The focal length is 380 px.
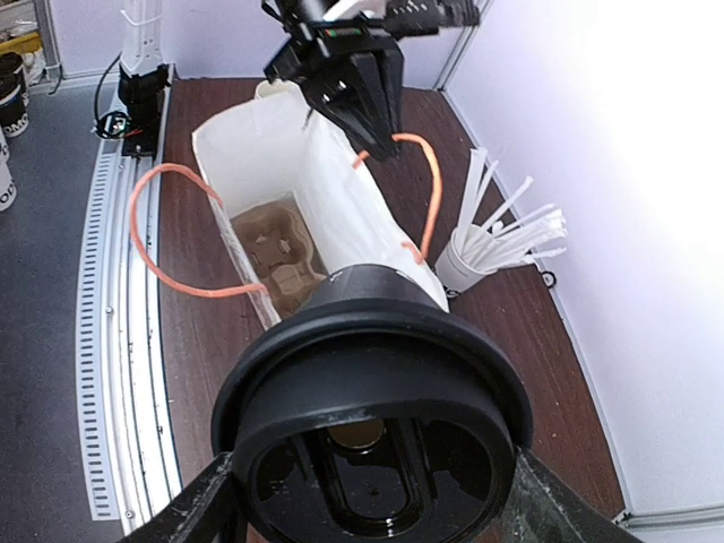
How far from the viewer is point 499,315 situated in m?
0.653

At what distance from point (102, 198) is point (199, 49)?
0.431 meters

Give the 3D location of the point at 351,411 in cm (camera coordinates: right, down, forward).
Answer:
(-0.3, 2.6, 6.8)

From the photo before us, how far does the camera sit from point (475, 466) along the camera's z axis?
79 millimetres

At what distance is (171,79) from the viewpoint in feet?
2.346

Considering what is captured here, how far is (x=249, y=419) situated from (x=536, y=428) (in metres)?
0.620

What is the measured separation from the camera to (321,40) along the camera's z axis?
0.203 metres

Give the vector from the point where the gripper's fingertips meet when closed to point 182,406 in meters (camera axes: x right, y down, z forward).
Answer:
(-0.238, 0.121, 0.338)

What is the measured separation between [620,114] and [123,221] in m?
0.866

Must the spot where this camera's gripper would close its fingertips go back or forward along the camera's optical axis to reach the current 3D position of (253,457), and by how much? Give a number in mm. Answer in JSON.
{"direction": "back", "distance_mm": 19}

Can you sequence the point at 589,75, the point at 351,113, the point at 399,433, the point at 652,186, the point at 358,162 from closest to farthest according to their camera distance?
the point at 399,433, the point at 351,113, the point at 358,162, the point at 652,186, the point at 589,75

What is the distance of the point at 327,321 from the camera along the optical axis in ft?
0.273

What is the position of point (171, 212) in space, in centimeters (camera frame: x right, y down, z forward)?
(-31.6, -9.2, 55.9)

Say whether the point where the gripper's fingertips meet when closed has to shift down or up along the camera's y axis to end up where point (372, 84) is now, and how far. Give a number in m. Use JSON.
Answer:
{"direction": "up", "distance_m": 0.176}

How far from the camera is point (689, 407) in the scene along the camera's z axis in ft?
1.502

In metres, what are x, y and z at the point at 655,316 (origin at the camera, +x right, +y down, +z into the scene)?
(0.496, 0.081, 0.529)

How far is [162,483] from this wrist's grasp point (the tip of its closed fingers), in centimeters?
43.1

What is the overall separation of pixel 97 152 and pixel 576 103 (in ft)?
3.015

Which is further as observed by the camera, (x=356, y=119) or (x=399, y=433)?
(x=356, y=119)

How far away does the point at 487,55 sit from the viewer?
2.747 ft

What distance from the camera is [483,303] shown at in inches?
25.79

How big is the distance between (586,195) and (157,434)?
2.654 feet

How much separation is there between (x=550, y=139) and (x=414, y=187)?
1.021 feet

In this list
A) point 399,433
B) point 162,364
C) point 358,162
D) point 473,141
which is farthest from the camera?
point 473,141

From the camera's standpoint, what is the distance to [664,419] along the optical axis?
50.2 cm

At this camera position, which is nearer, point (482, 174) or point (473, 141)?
point (482, 174)

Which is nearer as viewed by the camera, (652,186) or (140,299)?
(140,299)
